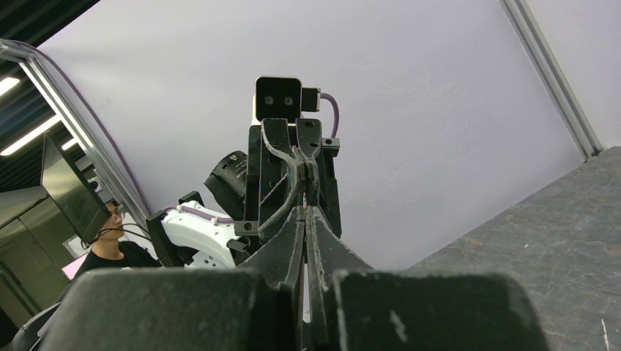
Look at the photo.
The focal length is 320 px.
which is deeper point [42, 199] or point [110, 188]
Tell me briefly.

Looks like point [42, 199].

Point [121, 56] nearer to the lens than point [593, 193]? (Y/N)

N

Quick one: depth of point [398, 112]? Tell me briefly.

About 76.6 cm from the camera.

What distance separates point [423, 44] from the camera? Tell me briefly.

74.2 cm or so.

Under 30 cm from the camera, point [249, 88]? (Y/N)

N

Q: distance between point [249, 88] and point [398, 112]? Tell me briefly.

Close to 36.5 cm.

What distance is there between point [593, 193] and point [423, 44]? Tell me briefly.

46.1 cm

